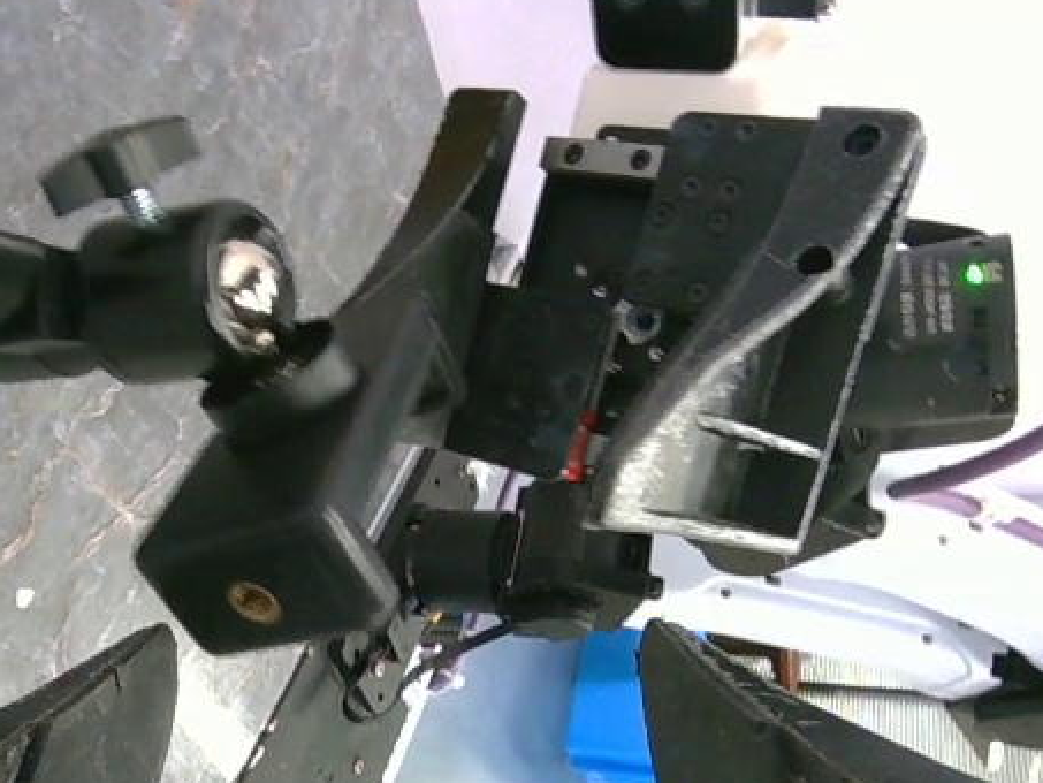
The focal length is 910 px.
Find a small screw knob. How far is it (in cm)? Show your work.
Location: (120, 162)
Opposite edges: (49, 202), (198, 152)
Span in the image = sqrt((198 - 49)^2 + (202 - 152)^2) = 157 px
True span: about 2.2 cm
Distance from the camera = focal length * true span / span in the image = 910 * 2.2 / 157 = 12.8 cm
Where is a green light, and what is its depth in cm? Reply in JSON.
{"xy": [975, 270], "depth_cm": 25.2}
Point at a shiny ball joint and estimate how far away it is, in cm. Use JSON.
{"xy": [245, 279], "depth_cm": 13.5}
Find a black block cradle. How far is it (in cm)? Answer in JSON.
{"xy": [286, 563], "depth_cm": 12.9}
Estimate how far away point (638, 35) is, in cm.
24.2
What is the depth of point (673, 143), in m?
0.228
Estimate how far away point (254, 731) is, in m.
0.430
